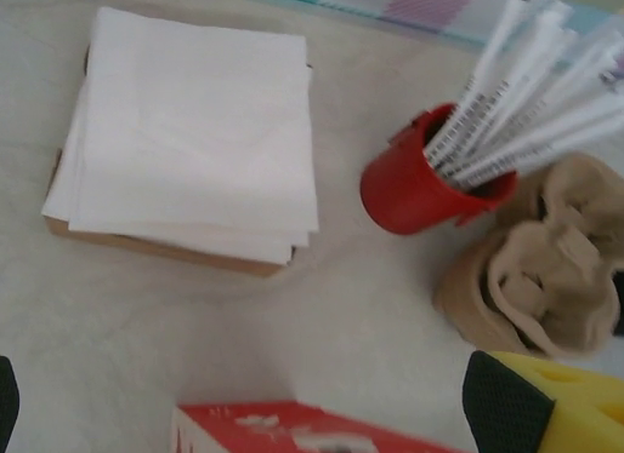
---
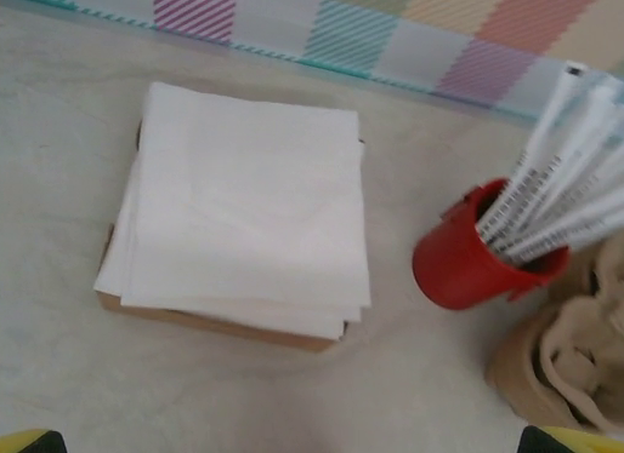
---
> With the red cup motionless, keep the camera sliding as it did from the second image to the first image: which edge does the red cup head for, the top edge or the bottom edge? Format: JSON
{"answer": "the top edge"}
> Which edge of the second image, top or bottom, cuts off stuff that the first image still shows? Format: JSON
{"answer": "bottom"}
